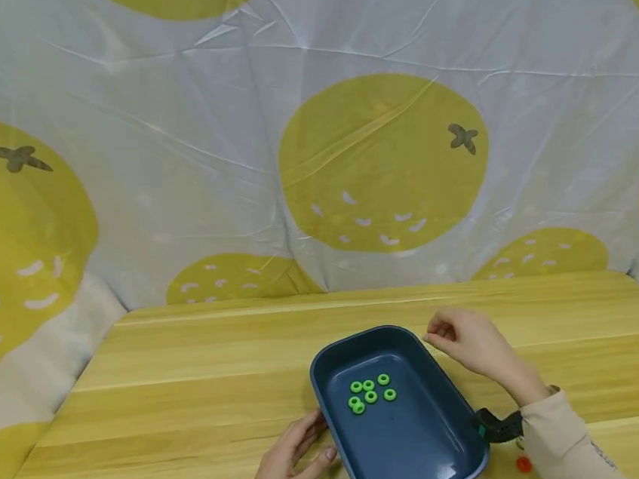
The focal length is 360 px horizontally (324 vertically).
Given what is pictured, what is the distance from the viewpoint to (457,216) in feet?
1.944

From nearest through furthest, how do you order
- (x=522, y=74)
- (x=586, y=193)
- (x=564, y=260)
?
(x=522, y=74) < (x=586, y=193) < (x=564, y=260)

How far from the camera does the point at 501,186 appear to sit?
1.812ft

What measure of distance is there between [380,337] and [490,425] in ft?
0.662

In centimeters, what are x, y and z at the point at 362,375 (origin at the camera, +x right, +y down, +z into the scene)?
(6.5, 22.6, 52.8)

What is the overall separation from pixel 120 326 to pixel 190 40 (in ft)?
1.719

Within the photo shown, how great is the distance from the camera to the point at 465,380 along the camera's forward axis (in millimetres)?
490

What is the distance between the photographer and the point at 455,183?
55.3 cm

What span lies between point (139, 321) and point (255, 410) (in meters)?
0.299

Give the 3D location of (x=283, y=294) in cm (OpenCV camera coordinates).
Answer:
(-6.7, 11.9, 71.9)

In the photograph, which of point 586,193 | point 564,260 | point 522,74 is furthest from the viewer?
point 564,260

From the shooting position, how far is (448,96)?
1.539ft

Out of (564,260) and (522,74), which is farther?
(564,260)

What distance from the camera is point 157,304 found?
0.729 metres

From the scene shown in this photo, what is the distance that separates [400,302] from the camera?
65.1 centimetres

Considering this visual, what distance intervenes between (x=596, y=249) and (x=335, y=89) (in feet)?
1.991

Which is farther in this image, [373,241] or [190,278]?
[190,278]

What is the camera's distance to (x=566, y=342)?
19.22 inches

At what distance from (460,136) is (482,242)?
0.234 m

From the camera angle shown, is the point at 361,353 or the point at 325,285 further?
the point at 325,285

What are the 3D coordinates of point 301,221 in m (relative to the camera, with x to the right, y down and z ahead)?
(-0.028, -0.031, 0.599)

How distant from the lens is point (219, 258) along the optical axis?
656mm

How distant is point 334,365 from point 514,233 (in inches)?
16.23
